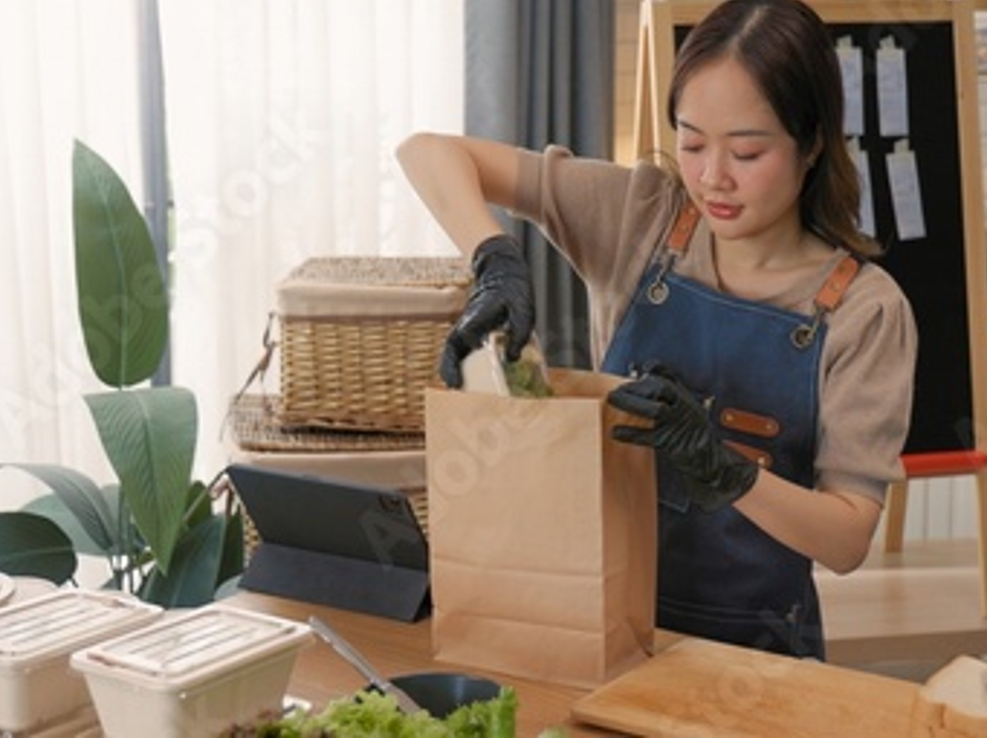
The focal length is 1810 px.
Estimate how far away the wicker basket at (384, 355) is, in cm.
302.0
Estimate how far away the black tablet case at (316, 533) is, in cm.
207.0
